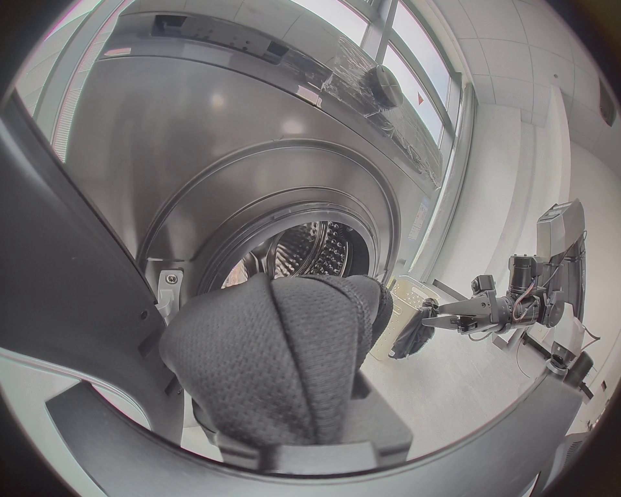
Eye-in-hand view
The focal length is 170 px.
- the spot at pixel column 400, row 166 depth estimate: 231 millimetres
- more remote of the spot at pixel column 338, row 181 and the spot at pixel column 224, row 276: The spot at pixel column 338, row 181
- measured distance the spot at pixel column 303, row 102 to the spot at pixel column 224, row 276: 189 millimetres
- the spot at pixel column 233, row 263 depth from viewpoint: 165 millimetres
- depth reading for the spot at pixel column 315, row 214: 193 millimetres
- lens-to-spot at pixel column 285, row 203 distance: 173 millimetres
